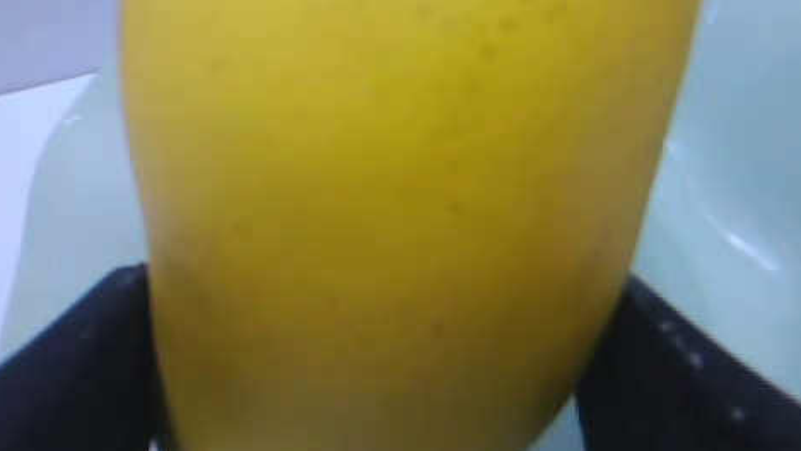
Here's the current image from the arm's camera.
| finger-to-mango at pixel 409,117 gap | 6.1 cm. |
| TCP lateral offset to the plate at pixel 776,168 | 10.1 cm right. |
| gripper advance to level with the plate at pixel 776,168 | 8.9 cm. |
